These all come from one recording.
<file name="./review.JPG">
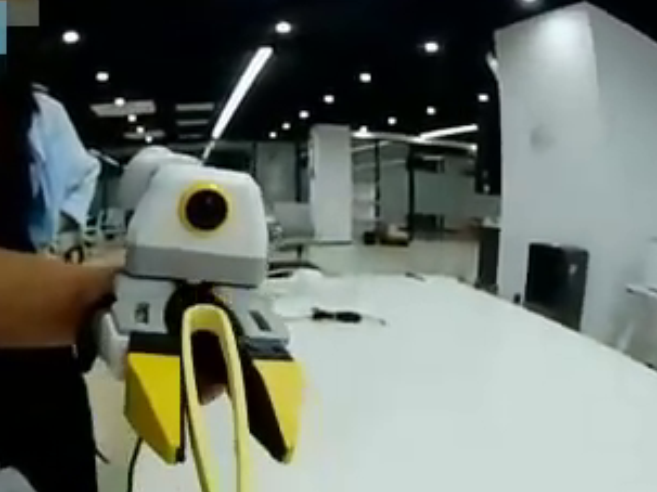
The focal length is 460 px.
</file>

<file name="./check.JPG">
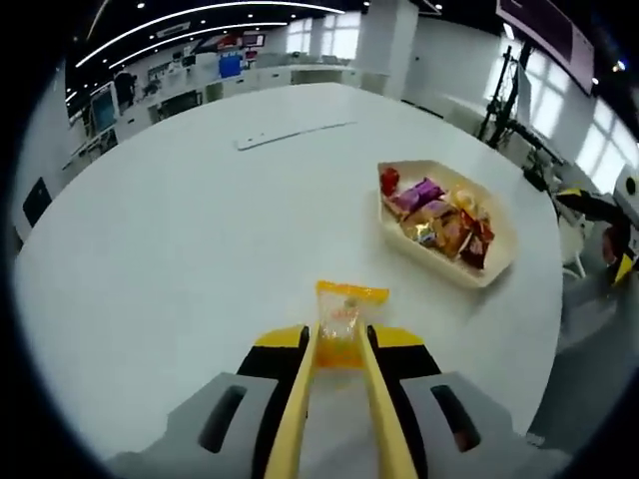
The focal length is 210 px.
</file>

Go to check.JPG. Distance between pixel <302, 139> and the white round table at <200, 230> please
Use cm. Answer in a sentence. Pixel <302, 139> and the white round table at <200, 230> are 26 cm apart.
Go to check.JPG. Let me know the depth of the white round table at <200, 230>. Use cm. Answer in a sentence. The white round table at <200, 230> appears at a camera distance of 21 cm.
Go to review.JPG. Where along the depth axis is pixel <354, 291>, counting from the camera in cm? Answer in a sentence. Pixel <354, 291> is at a depth of 165 cm.
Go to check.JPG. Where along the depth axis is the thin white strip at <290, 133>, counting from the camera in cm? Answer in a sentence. The distance from the camera to the thin white strip at <290, 133> is 39 cm.
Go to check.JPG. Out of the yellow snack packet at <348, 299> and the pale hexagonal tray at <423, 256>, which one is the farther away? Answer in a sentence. In terms of distance to the camera, between the yellow snack packet at <348, 299> and the pale hexagonal tray at <423, 256> the larger belongs to the pale hexagonal tray.
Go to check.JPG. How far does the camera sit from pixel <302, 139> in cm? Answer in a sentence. Measured from the camera, pixel <302, 139> is 37 cm away.
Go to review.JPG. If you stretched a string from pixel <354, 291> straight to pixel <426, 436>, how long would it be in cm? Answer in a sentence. The estimated distance from pixel <426, 436> to pixel <354, 291> is 101 cm.
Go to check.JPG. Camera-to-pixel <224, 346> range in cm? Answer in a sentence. Pixel <224, 346> is at a depth of 13 cm.
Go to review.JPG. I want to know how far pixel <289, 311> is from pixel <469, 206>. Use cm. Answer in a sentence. The distance of pixel <289, 311> from pixel <469, 206> is about 457 cm.
